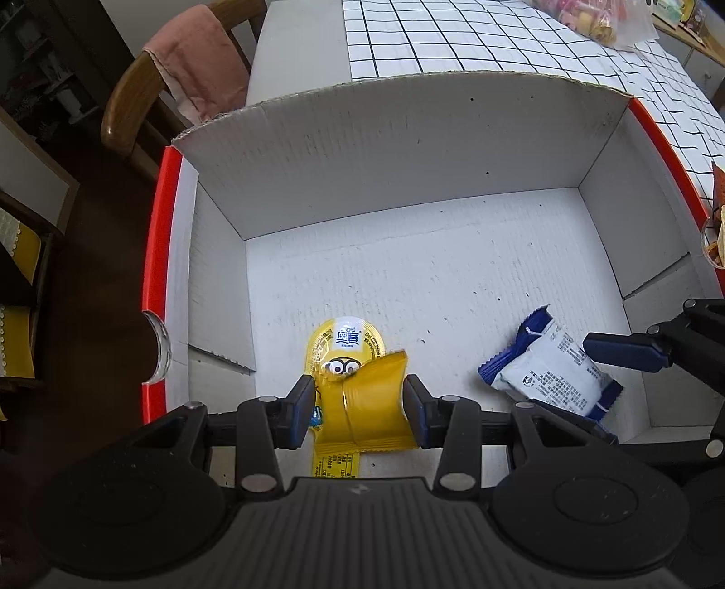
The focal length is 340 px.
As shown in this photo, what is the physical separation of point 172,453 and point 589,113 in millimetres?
255

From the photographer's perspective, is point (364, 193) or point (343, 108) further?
point (364, 193)

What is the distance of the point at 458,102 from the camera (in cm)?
15.1

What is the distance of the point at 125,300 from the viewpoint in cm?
107.2

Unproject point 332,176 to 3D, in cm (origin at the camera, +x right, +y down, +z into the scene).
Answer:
(-1.6, -7.5, 19.4)

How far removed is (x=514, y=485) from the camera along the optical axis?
0.179 ft

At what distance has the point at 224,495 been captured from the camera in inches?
2.15

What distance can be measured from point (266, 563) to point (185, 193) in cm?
15.7

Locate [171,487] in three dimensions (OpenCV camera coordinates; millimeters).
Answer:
(-37, 37, 52)

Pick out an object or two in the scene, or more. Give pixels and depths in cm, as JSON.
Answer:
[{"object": "cartoon-eyed round lid", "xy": [346, 347], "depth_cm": 19.4}]

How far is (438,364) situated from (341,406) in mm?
68

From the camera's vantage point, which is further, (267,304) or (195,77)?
(195,77)

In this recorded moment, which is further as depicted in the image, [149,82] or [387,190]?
[149,82]

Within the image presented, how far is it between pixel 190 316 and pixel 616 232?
0.273 m

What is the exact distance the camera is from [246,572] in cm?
3.7

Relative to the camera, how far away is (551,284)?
0.206m

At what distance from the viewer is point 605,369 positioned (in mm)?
182

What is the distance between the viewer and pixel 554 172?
208mm
